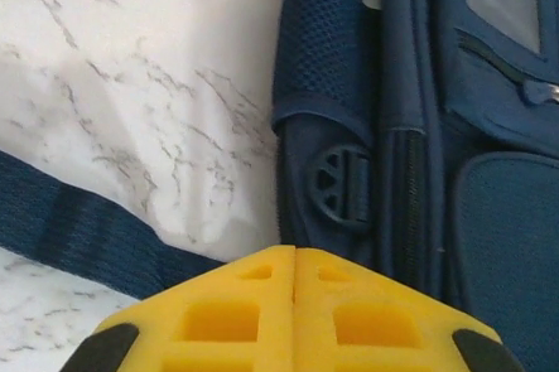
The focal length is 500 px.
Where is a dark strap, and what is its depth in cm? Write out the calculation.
Pixel: (14, 199)
Edges: (21, 254), (56, 179)
Span in pixels = sqrt((56 - 21)^2 + (254 - 179)^2) = 83 px
True span: about 2.4 cm
Distance from the camera = focal length * true span / span in pixels = 500 * 2.4 / 83 = 14.5 cm
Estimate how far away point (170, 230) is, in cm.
17.4
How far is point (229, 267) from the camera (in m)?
0.082
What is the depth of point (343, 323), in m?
0.072
